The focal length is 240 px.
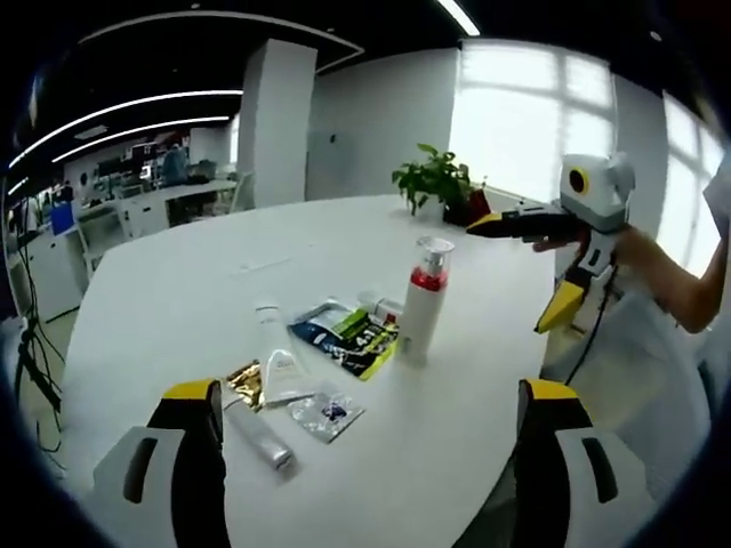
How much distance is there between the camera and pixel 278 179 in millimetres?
2642

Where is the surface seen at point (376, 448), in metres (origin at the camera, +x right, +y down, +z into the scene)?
(0.006, 0.176, 0.200)

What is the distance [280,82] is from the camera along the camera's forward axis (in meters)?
2.038

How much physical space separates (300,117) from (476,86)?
209.3 cm

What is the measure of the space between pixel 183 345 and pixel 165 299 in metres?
0.163

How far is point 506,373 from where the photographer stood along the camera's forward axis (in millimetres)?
296

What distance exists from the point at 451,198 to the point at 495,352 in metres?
0.788

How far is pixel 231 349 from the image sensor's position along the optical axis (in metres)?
0.290

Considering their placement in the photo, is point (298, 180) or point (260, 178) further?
point (298, 180)

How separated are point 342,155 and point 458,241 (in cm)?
281.0

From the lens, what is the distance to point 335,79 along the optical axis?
8.991 feet

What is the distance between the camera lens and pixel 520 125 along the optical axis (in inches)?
65.58

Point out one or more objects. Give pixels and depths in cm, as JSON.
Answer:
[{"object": "blue-and-green sachet", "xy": [347, 335], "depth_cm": 34.9}, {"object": "white bottle", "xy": [424, 306], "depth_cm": 27.0}, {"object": "white table", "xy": [171, 274], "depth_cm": 43.7}]

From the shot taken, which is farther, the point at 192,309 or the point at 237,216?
the point at 237,216

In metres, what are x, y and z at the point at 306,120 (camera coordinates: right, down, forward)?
(-0.812, -1.956, 2.555)

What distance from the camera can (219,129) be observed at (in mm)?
3962

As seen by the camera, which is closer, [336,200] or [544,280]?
[544,280]

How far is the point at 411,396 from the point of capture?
26.3cm
